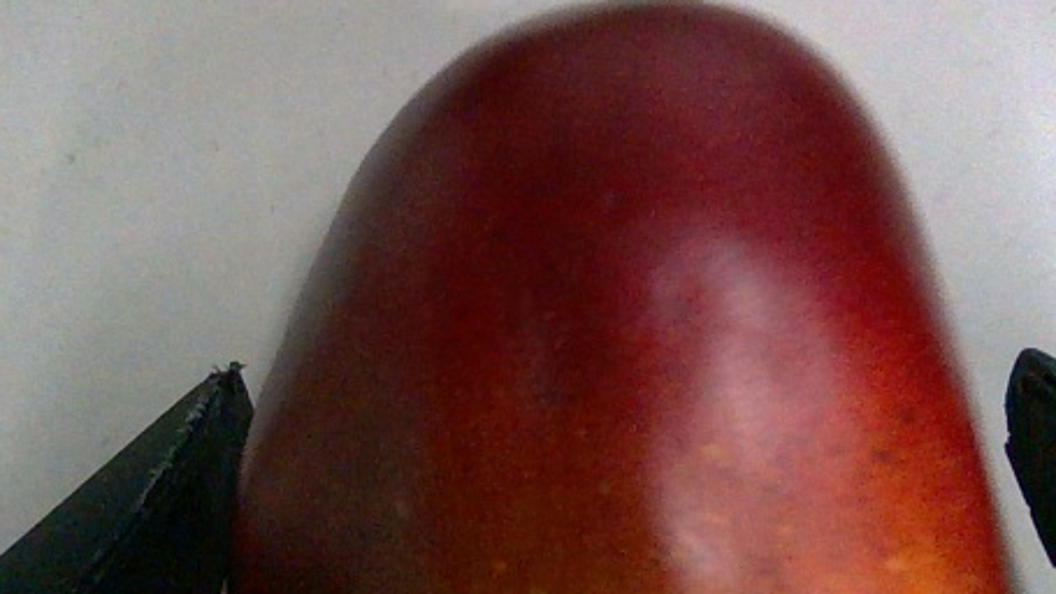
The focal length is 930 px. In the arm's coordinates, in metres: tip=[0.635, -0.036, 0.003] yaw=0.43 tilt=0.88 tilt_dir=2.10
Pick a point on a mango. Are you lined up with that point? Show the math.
Mango: at (637, 374)
Spot straight below the gripper: (623, 391)
Gap right in the picture ≈ 0.002 m
Gap up in the picture ≈ -0.002 m
Picture right, in the arm's axes = (cos(yaw), sin(yaw)) = (cos(0.43), sin(0.43)) = (0.909, 0.417)
Picture up, in the arm's axes = (-sin(yaw), cos(yaw)) = (-0.417, 0.909)
Move = gap right * picture right + gap up * picture up = 0.002 * (0.909, 0.417) + (-0.002) * (-0.417, 0.909) = (0.003, -0.001) m
Target = tip + move = (0.635, -0.036) + (0.003, -0.001) = (0.638, -0.037) m
Distance to move = sqrt(0.003^2 + (-0.001)^2) = 0.003 m
Lined up (within 0.02 m)? 0.003 < 0.02, so yes
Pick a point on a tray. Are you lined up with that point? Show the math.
Tray: at (124, 26)
Spot straight below the gripper: (623, 391)
Gap right in the picture ≈ -0.069 m
Gap up in the picture ≈ 0.055 m
Picture right, in the arm's axes = (cos(yaw), sin(yaw)) = (cos(0.43), sin(0.43)) = (0.909, 0.417)
Picture up, in the arm's axes = (-sin(yaw), cos(yaw)) = (-0.417, 0.909)
Move = gap right * picture right + gap up * picture up = -0.069 * (0.909, 0.417) + 0.055 * (-0.417, 0.909) = (-0.086, 0.021) m
Target = tip + move = (0.635, -0.036) + (-0.086, 0.021) = (0.549, -0.015) m
Distance to move = sqrt((-0.086)^2 + 0.021^2) = 0.089 m
Lined up (within 0.02 m)? 0.089 >= 0.02, so no
